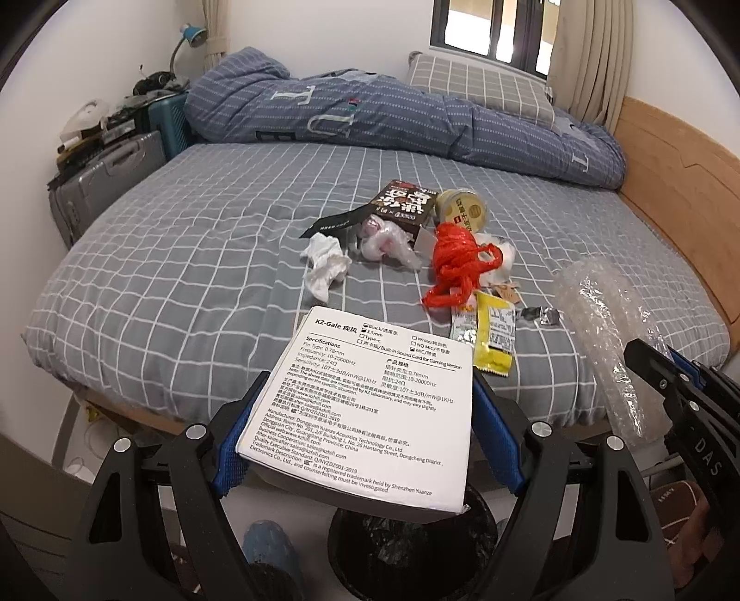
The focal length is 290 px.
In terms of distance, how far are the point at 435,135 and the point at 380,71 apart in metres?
0.597

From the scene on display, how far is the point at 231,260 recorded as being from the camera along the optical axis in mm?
368

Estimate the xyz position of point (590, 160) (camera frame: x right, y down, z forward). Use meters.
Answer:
(0.942, -0.604, 0.806)

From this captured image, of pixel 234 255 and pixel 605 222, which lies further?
pixel 605 222

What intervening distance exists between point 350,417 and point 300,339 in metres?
0.036

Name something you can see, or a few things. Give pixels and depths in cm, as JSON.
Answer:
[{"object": "black-lined trash bin", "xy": [467, 522], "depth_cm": 38.3}, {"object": "checked bed sheet", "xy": [185, 277], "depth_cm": 33.2}, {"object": "white earphone box", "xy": [370, 407], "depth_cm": 8.6}]

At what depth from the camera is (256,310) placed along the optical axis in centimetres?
30.4

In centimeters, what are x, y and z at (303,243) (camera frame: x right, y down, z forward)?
(-9.3, -8.7, 40.0)

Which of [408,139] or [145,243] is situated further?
[408,139]

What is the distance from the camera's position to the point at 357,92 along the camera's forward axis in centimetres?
74.1

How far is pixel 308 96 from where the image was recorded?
750mm

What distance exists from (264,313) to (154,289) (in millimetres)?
179

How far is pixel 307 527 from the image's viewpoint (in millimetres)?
522

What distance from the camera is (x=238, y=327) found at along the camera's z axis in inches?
11.37

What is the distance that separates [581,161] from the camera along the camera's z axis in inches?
31.67

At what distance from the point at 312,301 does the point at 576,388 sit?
34.2cm

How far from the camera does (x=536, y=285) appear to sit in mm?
386

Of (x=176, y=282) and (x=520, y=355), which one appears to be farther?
(x=176, y=282)
